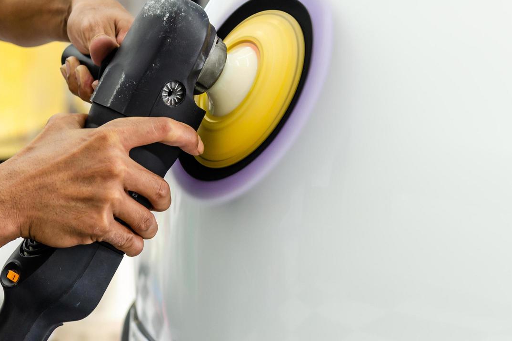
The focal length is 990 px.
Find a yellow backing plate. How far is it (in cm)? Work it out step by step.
Location: (262, 92)
Edges: (220, 168), (289, 14)
Span in pixels = √((289 - 220)² + (168 - 14)²) = 169 px
Actual span ≈ 14.5 cm
Distance from the camera = focal length · actual span / span in pixels = 990 · 14.5 / 169 = 84.9 cm
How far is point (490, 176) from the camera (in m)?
0.748
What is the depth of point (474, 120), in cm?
75.5
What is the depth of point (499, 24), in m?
0.763
